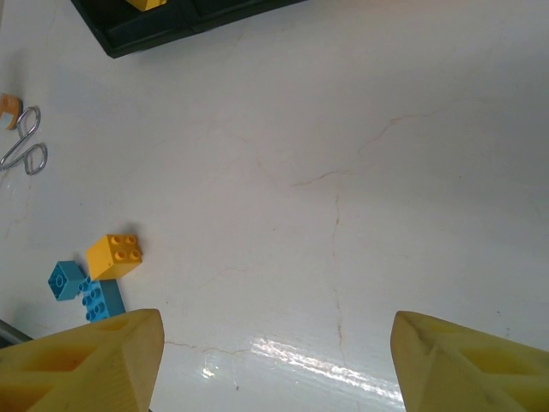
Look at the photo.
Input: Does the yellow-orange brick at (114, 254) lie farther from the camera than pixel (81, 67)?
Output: no
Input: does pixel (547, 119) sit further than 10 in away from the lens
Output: no
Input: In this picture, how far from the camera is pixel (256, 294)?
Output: 26 cm
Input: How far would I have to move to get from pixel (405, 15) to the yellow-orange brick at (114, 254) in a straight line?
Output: 31 cm
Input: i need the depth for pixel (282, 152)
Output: 26 cm
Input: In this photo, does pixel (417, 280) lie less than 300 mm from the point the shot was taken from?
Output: yes
